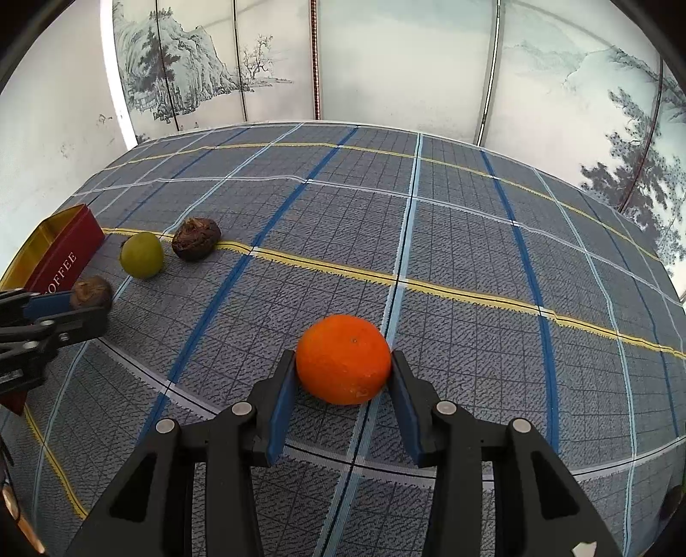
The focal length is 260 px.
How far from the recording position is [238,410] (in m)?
0.074

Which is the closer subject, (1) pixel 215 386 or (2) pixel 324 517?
(2) pixel 324 517

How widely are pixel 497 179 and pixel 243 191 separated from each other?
304 mm

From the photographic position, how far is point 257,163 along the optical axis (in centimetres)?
28.4

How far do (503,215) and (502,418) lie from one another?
0.195 metres

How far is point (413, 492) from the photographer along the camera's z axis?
8.6 centimetres

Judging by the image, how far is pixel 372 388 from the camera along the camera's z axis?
9.8 cm

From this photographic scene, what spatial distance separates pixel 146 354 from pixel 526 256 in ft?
0.941

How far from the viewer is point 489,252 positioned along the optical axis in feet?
0.592

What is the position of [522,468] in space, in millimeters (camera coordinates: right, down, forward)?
(48, 47, 45)

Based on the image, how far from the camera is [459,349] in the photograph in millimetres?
130

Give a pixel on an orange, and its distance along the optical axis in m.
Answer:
(343, 359), 0.098 m

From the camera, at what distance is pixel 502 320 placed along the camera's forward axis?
141mm

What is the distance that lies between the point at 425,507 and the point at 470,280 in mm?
138

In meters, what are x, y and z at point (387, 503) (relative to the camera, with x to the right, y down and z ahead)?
(0.020, 0.090, 0.084)

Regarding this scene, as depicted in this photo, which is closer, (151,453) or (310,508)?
(151,453)

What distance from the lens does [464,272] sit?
0.166m

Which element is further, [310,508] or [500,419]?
[500,419]
